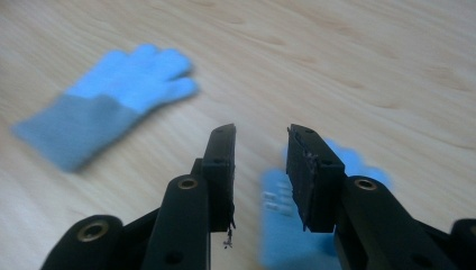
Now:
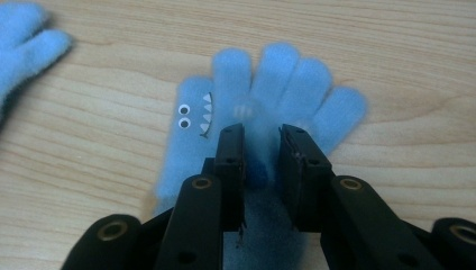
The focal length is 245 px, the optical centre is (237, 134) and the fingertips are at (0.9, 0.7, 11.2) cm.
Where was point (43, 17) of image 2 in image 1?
[188, 68]
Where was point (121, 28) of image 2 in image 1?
[231, 95]
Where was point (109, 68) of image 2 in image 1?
[212, 118]
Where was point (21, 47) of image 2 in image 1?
[169, 83]
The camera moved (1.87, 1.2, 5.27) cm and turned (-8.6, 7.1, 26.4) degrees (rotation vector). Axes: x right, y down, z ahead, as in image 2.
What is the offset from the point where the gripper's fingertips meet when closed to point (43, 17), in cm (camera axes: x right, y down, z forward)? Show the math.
In image 1: (188, 68)
Lens distortion: small
Corrected for the turn = (188, 68) rotated by (8.6, -7.1, -26.4) degrees = (118, 64)
Parallax in x = 118 - 43 = 75 px
Pixels from centre = 118 - 237 = -119 px
Depth = (focal length · move right - pixels from centre · move ahead) / parallax = (245 · 1.87 - (-119) · 5.27) / 75 = (458.15 - (-627.13)) / 75 = 1085.28 / 75 = 14.5 cm
Right of the camera ≈ -11.6 cm
Down from the camera ≈ -7.0 cm
Offset = (right, down, depth) - fingertips = (-11.6, -7.0, 14.5) - (0.9, 0.7, 11.2) = (-12.5, -7.7, 3.3) cm
Between the fingers? no
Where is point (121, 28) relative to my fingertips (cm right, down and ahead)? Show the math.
In image 1: (231, 95)
Lens distortion: small
Corrected for the turn = (231, 95) rotated by (8.6, -7.1, -26.4) degrees = (174, 71)
Parallax in x = 174 - 121 = 53 px
Pixels from centre = 174 - 237 = -63 px
Depth = (focal length · move right - pixels from centre · move ahead) / parallax = (245 · 1.87 - (-63) · 5.27) / 53 = (458.15 - (-332.01)) / 53 = 790.16 / 53 = 14.9 cm
Right of the camera = (x - centre x) · depth / focal length = (121 - 237) · 14.9 / 245 = -7.1 cm
Down from the camera = (y - centre y) · depth / focal length = (28 - 134) · 14.9 / 245 = -6.4 cm
Offset = (right, down, depth) - fingertips = (-7.1, -6.4, 14.9) - (0.9, 0.7, 11.2) = (-8.0, -7.1, 3.7) cm
Between the fingers? no
